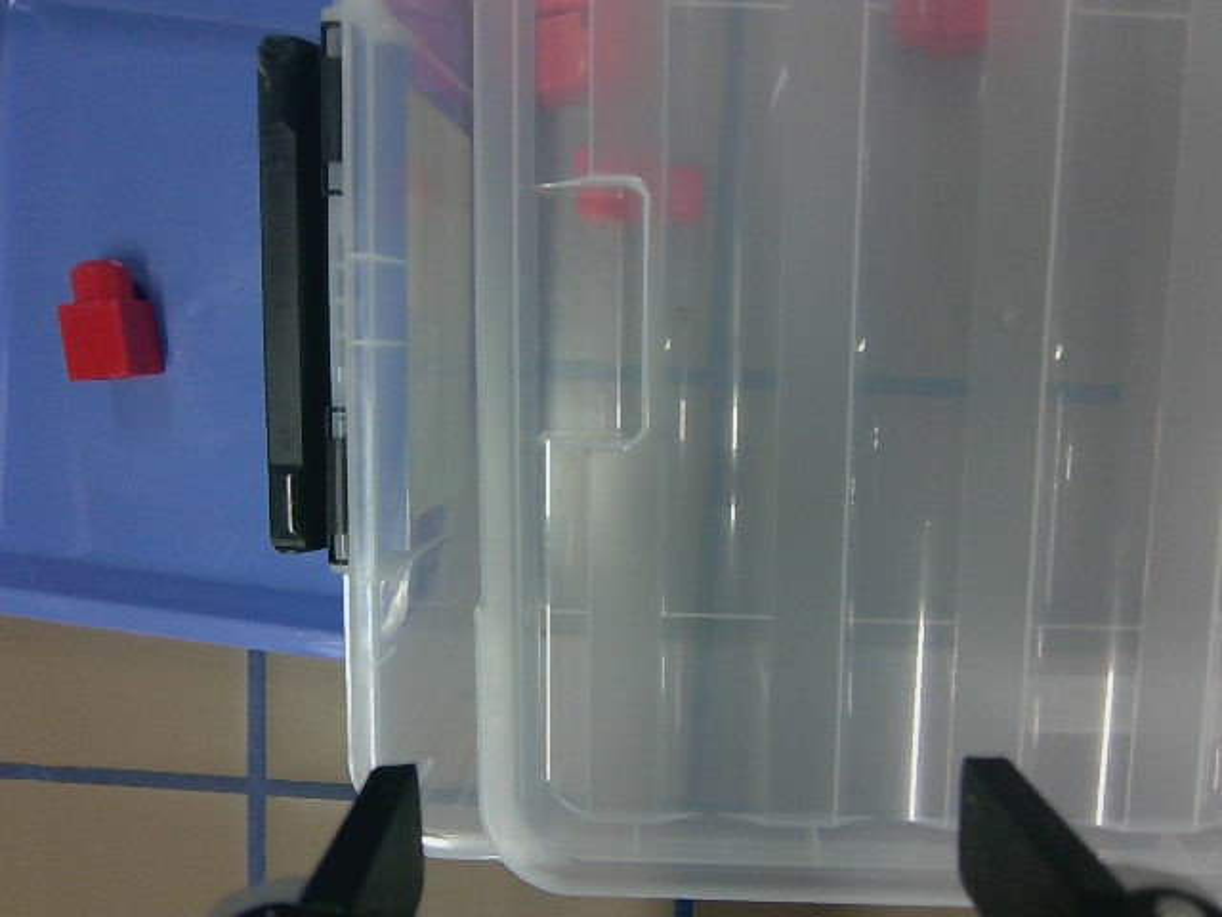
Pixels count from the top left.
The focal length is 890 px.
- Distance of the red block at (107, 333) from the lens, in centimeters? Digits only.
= 42.3
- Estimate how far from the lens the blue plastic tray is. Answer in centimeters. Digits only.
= 44.0
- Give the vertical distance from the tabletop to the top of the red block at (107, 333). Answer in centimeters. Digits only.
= 2.7
